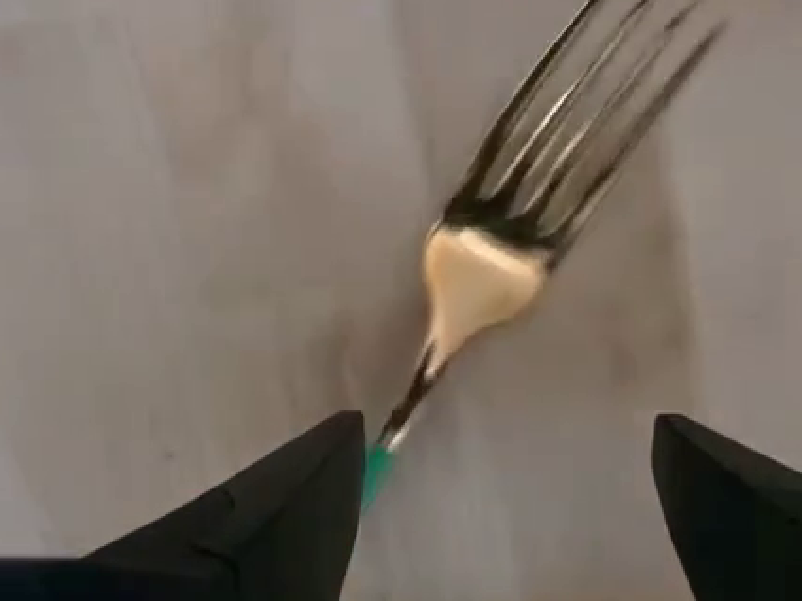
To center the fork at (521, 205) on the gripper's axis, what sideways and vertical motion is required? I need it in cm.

right by 0.3 centimetres and up by 3.6 centimetres

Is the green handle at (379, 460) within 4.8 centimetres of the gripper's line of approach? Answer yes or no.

yes

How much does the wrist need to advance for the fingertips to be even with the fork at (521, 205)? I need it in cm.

~2.9 centimetres

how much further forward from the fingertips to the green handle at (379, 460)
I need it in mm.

~17 millimetres

